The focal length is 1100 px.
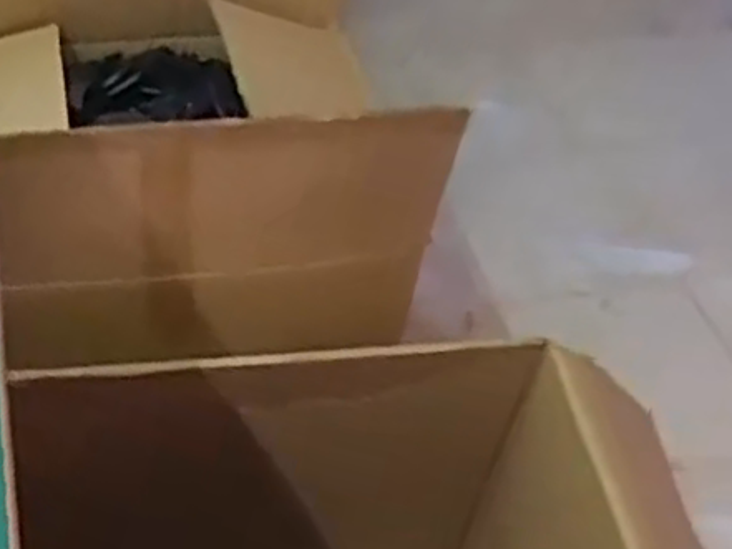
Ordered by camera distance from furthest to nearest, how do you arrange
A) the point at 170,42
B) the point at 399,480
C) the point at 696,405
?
the point at 696,405, the point at 170,42, the point at 399,480

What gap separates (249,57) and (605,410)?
57.1cm

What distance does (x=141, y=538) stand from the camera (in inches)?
46.29

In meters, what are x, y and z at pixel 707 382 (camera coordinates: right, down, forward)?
(0.448, 0.143, 1.575)

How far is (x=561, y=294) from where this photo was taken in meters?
1.747

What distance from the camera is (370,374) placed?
0.995 m

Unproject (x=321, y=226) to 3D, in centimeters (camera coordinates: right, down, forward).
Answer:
(-4.1, -4.3, 99.1)

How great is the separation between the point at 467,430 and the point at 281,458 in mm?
184

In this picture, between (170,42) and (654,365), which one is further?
(654,365)

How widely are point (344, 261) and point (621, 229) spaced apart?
0.878 m

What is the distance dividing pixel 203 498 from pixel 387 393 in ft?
0.880

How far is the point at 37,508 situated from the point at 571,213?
3.286ft

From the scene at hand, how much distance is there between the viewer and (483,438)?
1.118 m

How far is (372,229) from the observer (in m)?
1.011

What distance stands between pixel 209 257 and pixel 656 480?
1.492 ft

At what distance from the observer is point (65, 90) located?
1065 millimetres

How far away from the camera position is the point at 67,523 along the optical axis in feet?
3.698

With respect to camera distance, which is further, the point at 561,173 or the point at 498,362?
the point at 561,173

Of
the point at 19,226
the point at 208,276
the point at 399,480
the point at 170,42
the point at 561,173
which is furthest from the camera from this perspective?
the point at 561,173

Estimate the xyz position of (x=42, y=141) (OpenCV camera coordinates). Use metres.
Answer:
(-0.253, -0.105, 0.835)

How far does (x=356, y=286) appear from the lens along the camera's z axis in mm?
1055

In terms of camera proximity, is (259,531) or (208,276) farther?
(259,531)

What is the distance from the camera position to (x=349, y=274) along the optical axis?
41.10 inches
